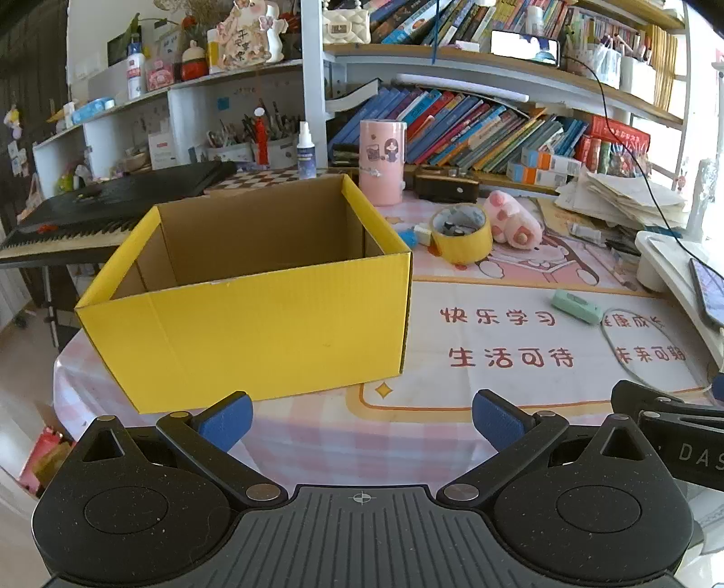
The camera sees the spot at <305, 348> at a depth of 23.5 cm.
The depth of the spot at <333, 42> is 52.9 cm.
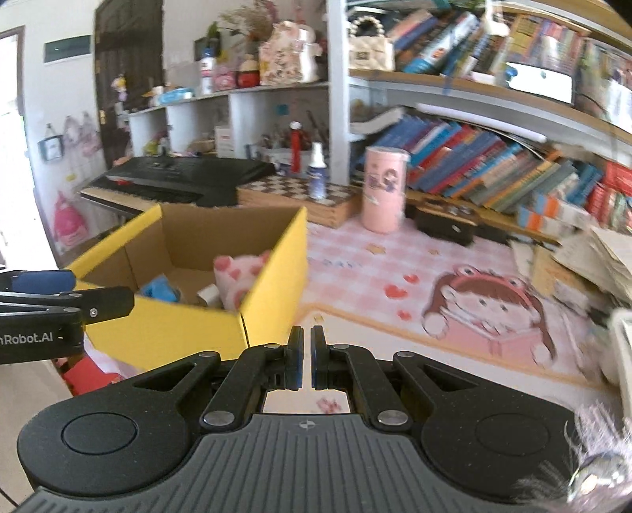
The camera sees the cartoon mat seen at <481, 311> at a depth of 35.7 cm.
The depth of the spot at <97, 395> is 5.4 cm.
